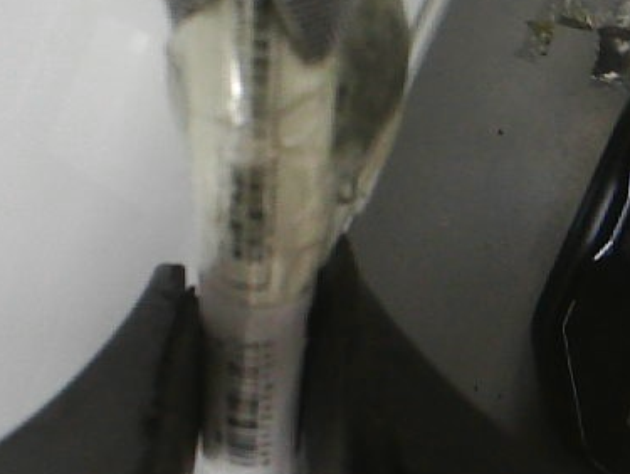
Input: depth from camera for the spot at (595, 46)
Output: About 100.9 centimetres
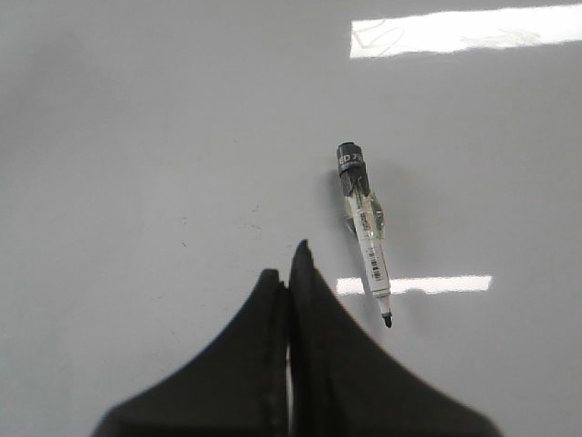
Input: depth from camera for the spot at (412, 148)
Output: About 36.6 centimetres
